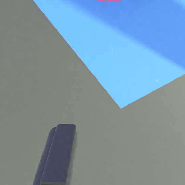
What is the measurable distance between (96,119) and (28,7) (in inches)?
8.60

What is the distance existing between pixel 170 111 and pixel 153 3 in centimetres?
18.2

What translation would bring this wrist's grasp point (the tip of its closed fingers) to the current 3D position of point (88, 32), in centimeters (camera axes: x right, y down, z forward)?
(-4.6, -11.1, 23.1)

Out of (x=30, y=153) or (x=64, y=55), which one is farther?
(x=30, y=153)

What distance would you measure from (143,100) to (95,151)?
15.4 centimetres

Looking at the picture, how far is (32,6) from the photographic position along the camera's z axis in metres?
0.342

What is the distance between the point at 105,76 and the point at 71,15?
0.107 meters

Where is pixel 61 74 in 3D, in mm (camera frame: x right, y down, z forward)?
(-51, -31, 391)

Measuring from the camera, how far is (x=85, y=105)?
0.415 metres

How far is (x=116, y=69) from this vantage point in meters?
0.369

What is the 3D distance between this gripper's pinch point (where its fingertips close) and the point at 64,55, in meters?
0.284

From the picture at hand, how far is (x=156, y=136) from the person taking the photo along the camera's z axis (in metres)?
0.426

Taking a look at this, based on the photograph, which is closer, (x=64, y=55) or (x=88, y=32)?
(x=88, y=32)

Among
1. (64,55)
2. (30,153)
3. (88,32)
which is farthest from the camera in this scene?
(30,153)

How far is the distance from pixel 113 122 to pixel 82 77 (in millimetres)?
105

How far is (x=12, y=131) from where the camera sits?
477 millimetres

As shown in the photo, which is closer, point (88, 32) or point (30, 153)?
point (88, 32)

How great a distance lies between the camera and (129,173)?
485 millimetres

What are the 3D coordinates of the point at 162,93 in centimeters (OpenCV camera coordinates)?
(11.7, 0.1, 37.9)

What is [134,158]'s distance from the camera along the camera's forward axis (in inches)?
18.17

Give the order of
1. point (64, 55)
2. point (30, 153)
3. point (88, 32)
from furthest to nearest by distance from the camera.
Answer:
point (30, 153), point (64, 55), point (88, 32)

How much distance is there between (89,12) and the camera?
0.332m

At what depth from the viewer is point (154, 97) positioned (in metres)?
0.386

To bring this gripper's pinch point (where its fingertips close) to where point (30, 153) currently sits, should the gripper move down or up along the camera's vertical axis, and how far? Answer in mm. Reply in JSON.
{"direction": "down", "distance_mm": 110}

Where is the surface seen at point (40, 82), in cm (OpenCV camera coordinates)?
(-9.0, -1.8, 40.6)

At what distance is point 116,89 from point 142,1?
144 millimetres
